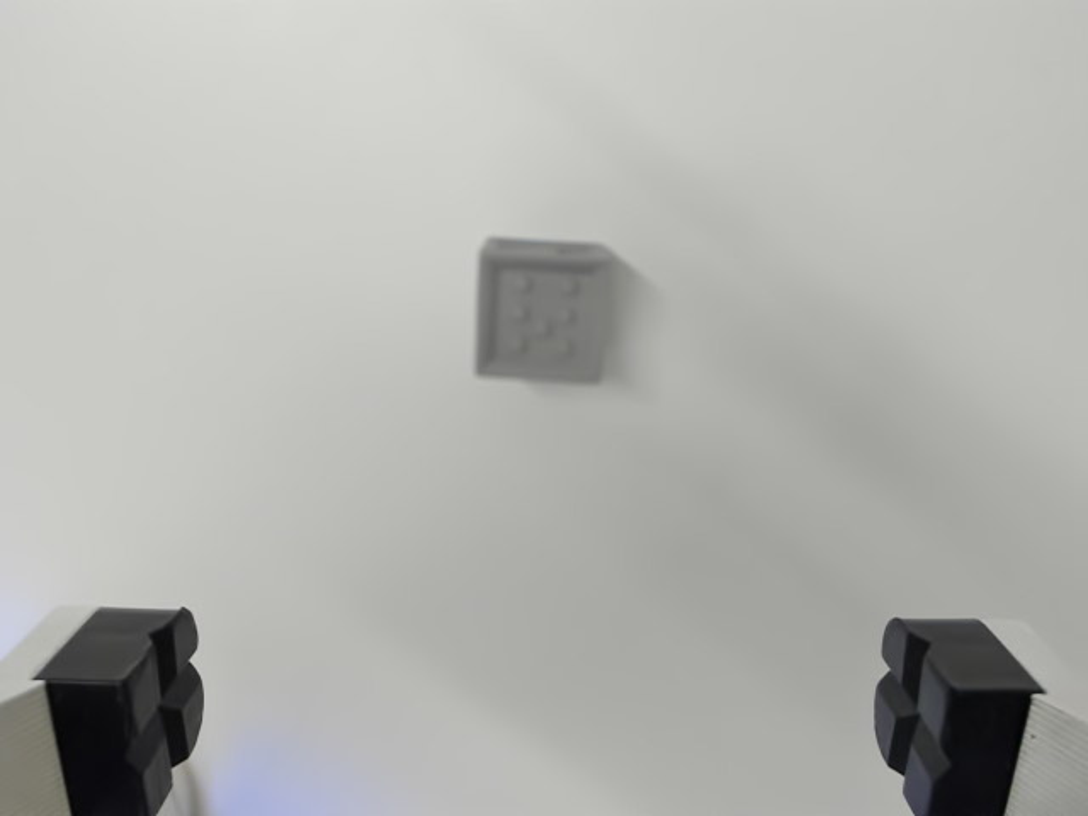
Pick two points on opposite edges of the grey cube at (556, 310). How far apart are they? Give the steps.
True size ≈ 5.5 cm
Edges: (480, 306), (611, 314)
Size in pixels = √((611 - 480)² + (314 - 306)²) = 131 px
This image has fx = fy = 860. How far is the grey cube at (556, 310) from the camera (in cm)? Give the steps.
Depth = focal length × true size / size in pixels = 860 × 5.5 / 131 = 36.1 cm
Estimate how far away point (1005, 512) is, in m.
0.44
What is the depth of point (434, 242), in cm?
39.9
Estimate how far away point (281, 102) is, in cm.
38.2
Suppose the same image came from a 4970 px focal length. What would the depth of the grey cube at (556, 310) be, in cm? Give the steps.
Depth = focal length × true size / size in pixels = 4970 × 5.5 / 131 = 208.7 cm
